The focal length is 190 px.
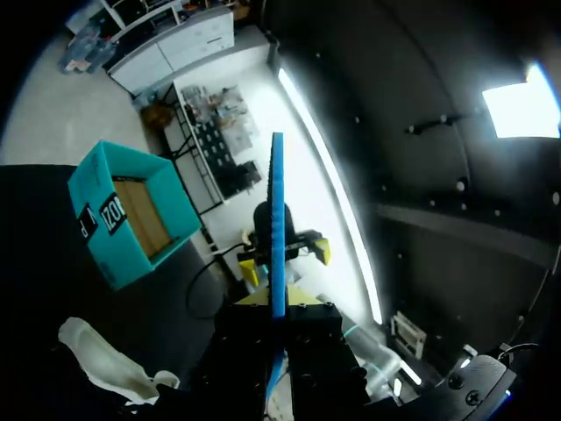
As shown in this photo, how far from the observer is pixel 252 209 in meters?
3.151

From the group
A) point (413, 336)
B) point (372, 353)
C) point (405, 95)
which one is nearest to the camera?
point (372, 353)

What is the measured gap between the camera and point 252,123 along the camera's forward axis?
2.954 metres

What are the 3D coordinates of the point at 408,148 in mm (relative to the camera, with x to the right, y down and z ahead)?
(1747, -932, 2014)

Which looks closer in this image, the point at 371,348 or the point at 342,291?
the point at 371,348

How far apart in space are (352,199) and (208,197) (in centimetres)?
248.3

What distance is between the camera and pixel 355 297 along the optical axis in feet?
12.494

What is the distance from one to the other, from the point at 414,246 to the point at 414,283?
96.9 cm

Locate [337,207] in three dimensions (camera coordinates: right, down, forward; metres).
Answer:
(1.066, -0.160, 3.427)

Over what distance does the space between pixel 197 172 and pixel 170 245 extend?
106.71 inches

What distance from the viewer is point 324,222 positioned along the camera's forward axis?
11.200 ft

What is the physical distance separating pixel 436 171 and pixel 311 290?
10.239 ft

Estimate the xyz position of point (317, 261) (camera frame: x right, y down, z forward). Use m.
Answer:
(0.695, 0.897, 3.489)

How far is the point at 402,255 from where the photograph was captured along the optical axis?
3115 mm

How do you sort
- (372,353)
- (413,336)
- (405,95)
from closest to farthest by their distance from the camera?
(372,353), (405,95), (413,336)

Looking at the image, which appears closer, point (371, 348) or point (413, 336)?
point (371, 348)

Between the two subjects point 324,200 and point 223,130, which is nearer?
point 223,130

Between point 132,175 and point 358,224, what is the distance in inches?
128.11

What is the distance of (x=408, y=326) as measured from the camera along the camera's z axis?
2486 mm

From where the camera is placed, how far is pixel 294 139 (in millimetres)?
3133

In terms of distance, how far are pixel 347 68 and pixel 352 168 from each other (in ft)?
5.904

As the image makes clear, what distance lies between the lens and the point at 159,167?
1.822ft

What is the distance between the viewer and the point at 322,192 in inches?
131.24
